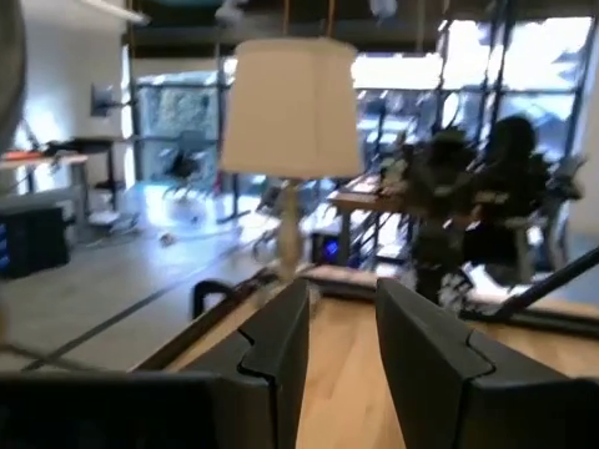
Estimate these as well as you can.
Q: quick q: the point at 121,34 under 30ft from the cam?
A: yes
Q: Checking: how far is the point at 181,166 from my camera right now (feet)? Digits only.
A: 17.0
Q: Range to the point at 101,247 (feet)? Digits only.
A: 11.8
